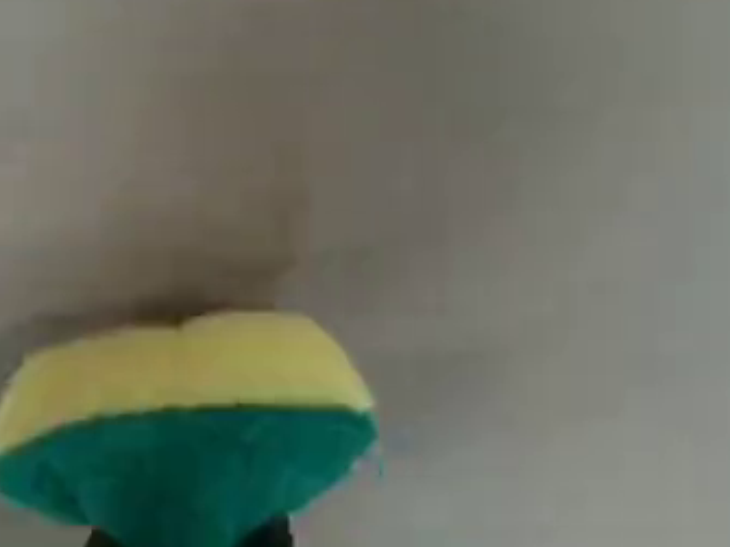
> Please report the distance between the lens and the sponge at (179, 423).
About 12.8 cm
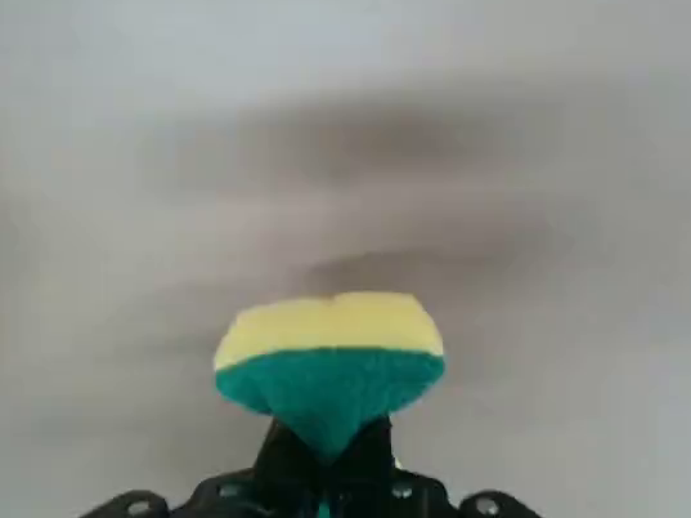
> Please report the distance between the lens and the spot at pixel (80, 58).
About 17.8 cm
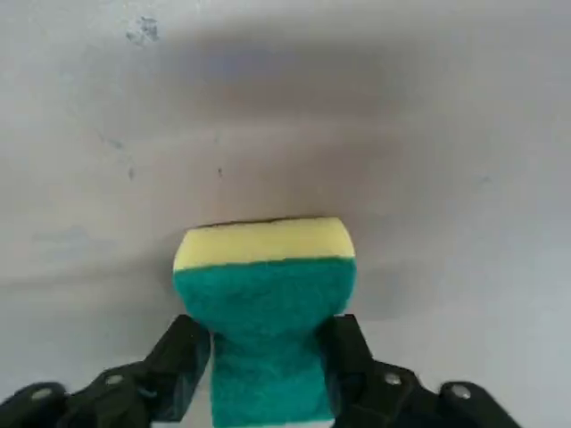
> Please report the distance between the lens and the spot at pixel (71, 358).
About 18.0 cm
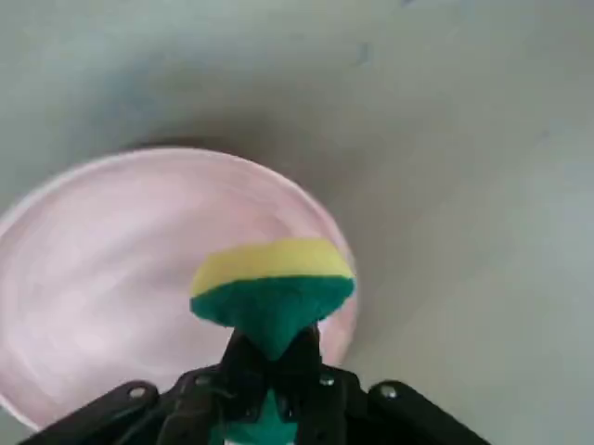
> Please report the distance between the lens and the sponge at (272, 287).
About 12.9 cm
